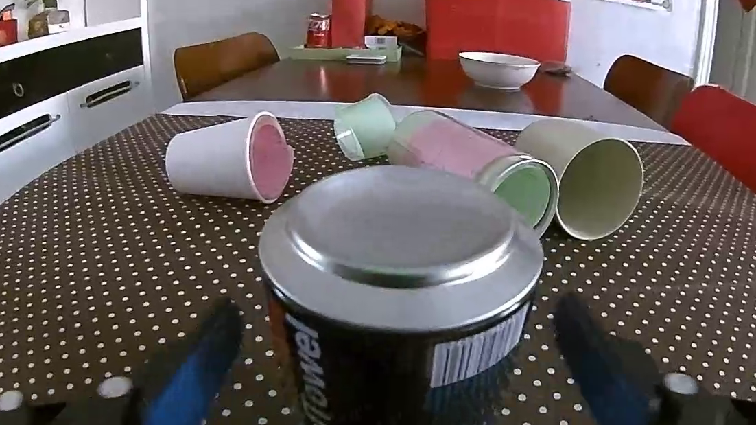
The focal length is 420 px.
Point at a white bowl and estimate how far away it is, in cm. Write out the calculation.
Pixel: (492, 70)
Opposite edges: (461, 67), (534, 76)
Apparent span = sqrt((534 - 461)^2 + (76 - 67)^2) = 74 px
Actual span ≈ 14.6 cm
Distance from the camera = focal length * actual span / apparent span = 420 * 14.6 / 74 = 82.9 cm
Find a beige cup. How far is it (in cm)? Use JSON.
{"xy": [599, 169], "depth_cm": 30.3}
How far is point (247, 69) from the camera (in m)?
1.039
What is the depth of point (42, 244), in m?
0.247
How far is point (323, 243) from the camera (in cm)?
8.2
